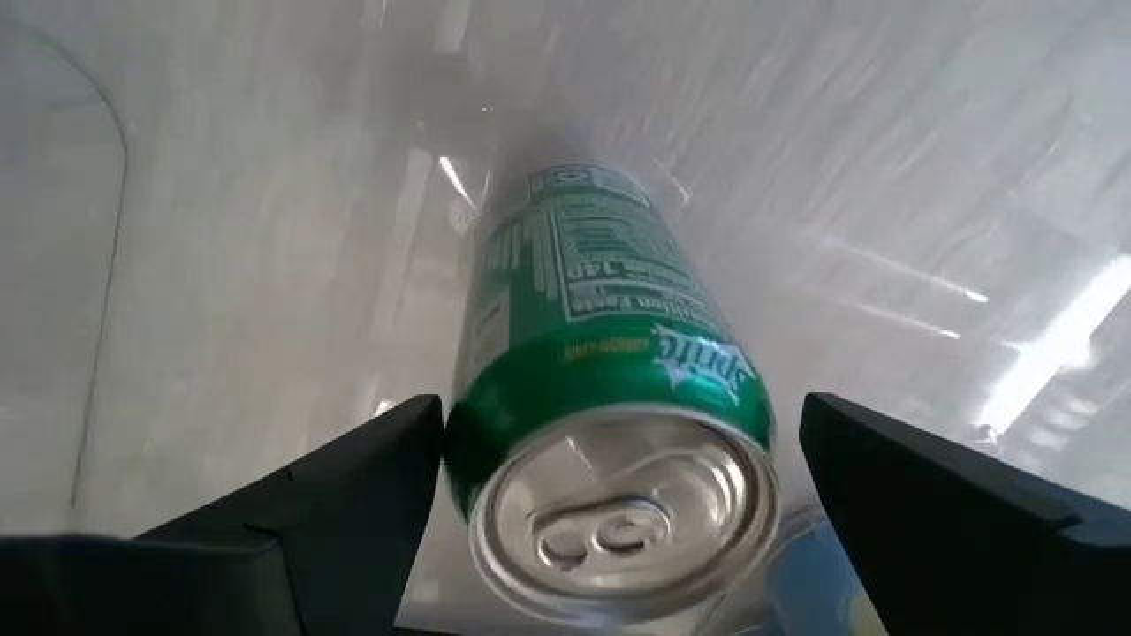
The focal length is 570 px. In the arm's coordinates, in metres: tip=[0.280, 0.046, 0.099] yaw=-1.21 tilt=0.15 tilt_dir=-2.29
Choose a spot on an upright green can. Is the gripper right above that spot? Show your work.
Upright green can: at (608, 477)
Going straight down, the gripper lands at: (629, 416)
Offset right in the image ≈ -0.006 m
Offset up in the image ≈ 0.001 m
Image right, in the arm's axes = (cos(yaw), sin(yaw)) = (cos(-1.21), sin(-1.21)) = (0.353, -0.936)
Image up, in the arm's axes = (-sin(yaw), cos(yaw)) = (0.936, 0.353)
Move = offset right * image right + offset up * image up = -0.006 * (0.353, -0.936) + 0.001 * (0.936, 0.353) = (-0.001, 0.006) m
New position = tip + move = (0.280, 0.046) + (-0.001, 0.006) = (0.279, 0.052) m
Length of the move = sqrt((-0.001)^2 + 0.006^2) = 0.006 m
Lined up (within 0.02 m)? 0.006 < 0.02, so yes
